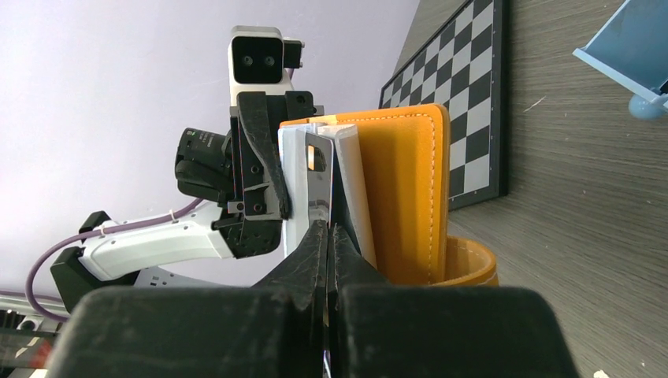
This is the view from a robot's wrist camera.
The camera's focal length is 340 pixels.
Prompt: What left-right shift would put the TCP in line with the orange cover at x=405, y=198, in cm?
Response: 2.9 cm to the right

